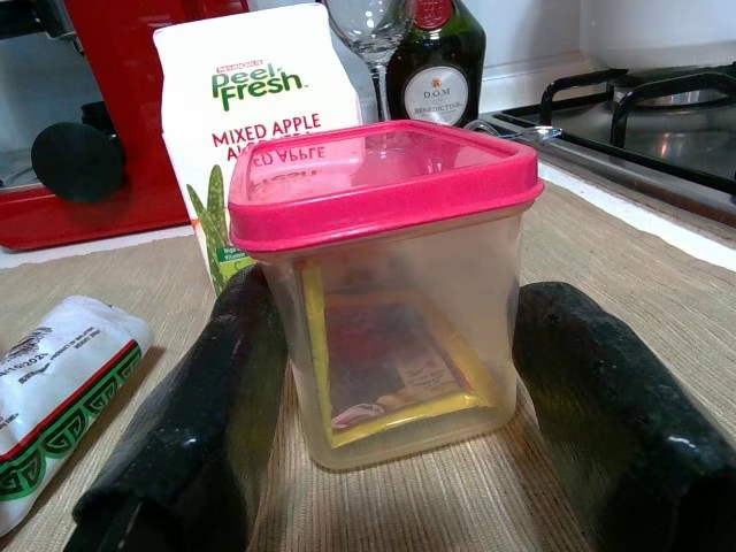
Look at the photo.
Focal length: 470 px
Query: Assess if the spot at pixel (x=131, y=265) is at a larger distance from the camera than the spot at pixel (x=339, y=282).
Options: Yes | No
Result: Yes
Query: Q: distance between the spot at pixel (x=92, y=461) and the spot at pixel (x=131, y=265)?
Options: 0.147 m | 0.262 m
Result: 0.147 m
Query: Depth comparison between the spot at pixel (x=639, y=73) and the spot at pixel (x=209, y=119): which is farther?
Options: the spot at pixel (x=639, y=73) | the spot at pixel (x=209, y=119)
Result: the spot at pixel (x=639, y=73)
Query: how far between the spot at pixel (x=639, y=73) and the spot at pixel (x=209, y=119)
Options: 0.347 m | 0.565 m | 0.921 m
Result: 0.347 m
